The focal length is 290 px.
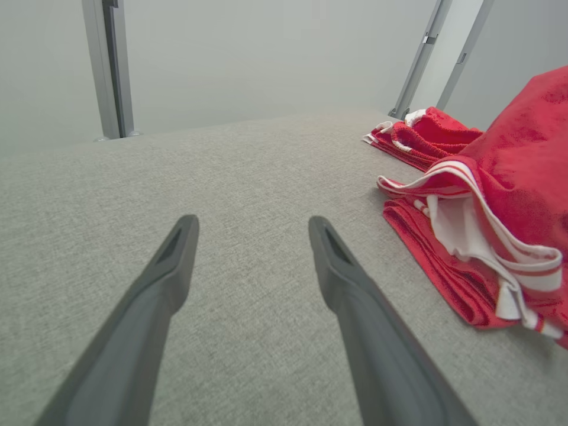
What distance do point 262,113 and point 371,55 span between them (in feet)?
1.410

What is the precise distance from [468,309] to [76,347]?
0.215m

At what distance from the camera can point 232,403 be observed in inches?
4.77

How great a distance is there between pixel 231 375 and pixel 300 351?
3.6cm

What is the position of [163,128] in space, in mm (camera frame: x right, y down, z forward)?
(-275, -192, 641)

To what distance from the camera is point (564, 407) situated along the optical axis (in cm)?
15.9

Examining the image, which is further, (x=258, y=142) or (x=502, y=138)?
(x=258, y=142)

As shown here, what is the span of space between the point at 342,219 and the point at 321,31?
0.718 meters

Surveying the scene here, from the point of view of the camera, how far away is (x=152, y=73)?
0.560m

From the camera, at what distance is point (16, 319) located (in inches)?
4.96

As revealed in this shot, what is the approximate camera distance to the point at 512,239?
0.177m

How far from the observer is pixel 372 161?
0.339 meters

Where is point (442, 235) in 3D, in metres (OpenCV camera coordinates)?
(0.113, 0.016, 0.216)

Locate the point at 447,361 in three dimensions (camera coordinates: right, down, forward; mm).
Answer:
(87, 79, 161)

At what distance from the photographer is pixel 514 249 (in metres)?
0.178

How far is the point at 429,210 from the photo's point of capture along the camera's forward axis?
228mm

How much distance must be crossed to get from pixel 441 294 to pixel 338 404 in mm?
106

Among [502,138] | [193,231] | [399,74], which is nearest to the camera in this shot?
[193,231]

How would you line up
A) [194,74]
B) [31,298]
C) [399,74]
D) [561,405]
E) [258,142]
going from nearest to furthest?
1. [31,298]
2. [561,405]
3. [258,142]
4. [194,74]
5. [399,74]

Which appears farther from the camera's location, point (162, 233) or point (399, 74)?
point (399, 74)

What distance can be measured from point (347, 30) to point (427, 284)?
83.2 cm

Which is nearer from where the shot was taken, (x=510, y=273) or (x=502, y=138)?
(x=510, y=273)

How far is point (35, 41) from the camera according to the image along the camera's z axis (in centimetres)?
41.0
